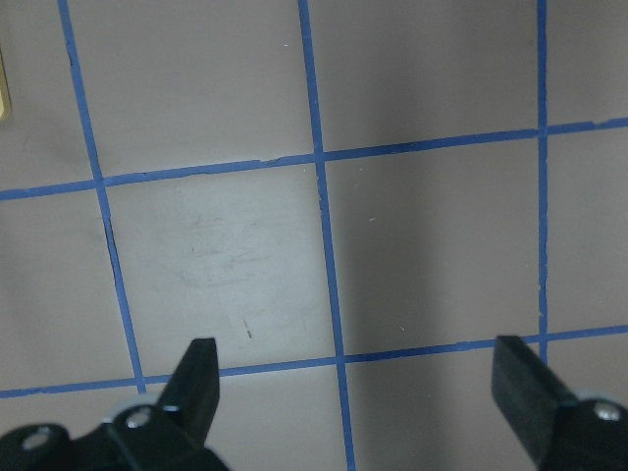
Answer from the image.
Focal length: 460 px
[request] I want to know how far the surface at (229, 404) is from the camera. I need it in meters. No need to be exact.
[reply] 0.56 m.
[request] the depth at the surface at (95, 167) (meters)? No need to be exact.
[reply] 0.50 m.
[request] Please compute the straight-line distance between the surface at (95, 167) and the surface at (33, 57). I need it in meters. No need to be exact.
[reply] 0.12 m.
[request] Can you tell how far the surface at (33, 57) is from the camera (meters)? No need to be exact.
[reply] 0.47 m.
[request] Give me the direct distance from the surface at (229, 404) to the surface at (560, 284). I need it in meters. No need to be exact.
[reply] 0.42 m.
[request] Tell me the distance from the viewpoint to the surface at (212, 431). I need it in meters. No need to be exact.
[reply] 0.56 m.
